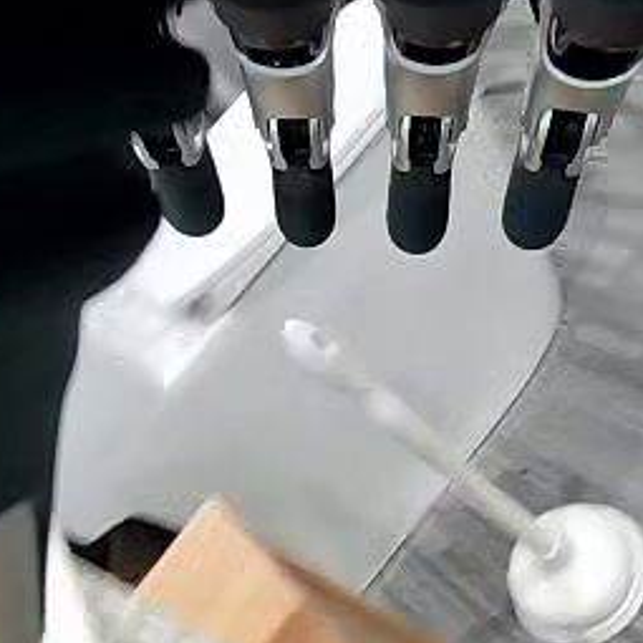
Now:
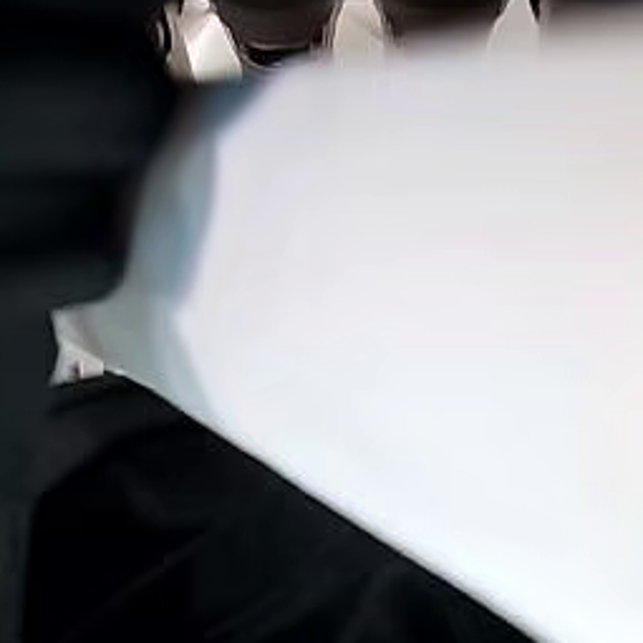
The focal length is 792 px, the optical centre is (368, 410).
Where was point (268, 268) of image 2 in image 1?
out of view
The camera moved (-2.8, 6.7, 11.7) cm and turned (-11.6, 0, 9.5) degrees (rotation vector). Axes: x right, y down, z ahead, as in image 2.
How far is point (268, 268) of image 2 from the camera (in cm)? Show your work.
Match in image 1: out of view, so can't triangulate
Depth ≈ 7.0 cm
